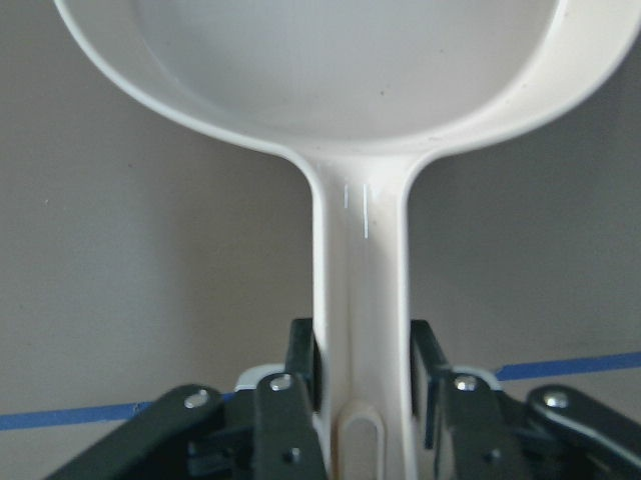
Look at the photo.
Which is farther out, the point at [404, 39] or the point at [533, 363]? the point at [533, 363]
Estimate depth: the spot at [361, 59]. ~217 millimetres
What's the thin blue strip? It looks like tape.
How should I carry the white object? Grip its narrow handle firmly from both sides and keep the wide end from tipping.
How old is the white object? Can't tell from a photo.
